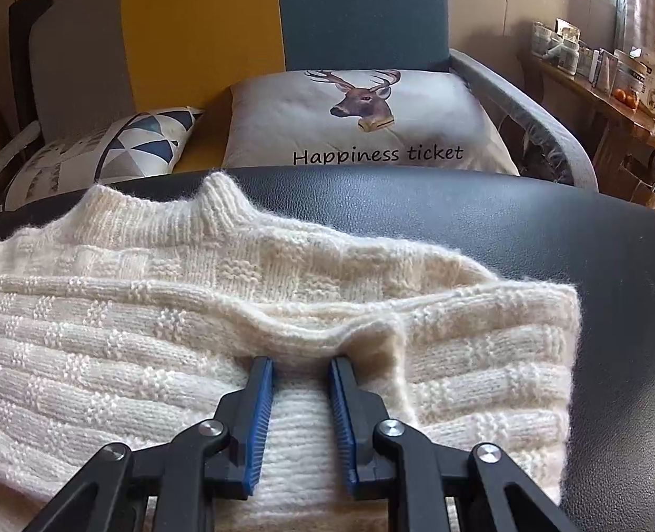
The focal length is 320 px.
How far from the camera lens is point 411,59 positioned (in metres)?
0.601

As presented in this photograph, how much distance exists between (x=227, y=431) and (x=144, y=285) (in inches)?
3.40

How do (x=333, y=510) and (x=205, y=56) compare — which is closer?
(x=333, y=510)

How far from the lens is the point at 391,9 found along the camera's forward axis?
0.530 meters

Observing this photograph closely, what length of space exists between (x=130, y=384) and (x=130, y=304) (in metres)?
0.039

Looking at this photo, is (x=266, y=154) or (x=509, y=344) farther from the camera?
(x=266, y=154)

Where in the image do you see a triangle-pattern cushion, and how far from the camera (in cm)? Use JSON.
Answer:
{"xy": [109, 149], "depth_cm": 47.6}

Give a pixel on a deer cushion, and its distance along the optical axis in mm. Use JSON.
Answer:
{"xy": [361, 122], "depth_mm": 484}

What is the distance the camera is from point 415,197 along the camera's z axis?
0.220 meters

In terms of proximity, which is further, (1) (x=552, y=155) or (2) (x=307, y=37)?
(2) (x=307, y=37)

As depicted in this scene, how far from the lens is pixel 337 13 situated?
0.535 metres

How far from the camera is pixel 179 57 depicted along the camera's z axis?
0.566 meters

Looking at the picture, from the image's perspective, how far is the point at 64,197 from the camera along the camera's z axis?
0.243m

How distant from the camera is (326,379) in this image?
114 millimetres

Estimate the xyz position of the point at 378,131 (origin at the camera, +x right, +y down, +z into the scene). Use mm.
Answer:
(84, -214, 482)

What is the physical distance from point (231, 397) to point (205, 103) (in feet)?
2.435

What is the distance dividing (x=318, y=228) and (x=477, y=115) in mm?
512

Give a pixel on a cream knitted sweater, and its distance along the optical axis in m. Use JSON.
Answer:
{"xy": [140, 312], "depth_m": 0.122}

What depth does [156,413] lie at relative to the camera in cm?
9.6

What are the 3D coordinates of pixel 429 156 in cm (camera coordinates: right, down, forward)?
(16.8, -17.9, 48.7)

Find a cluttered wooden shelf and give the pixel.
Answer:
(625, 81)
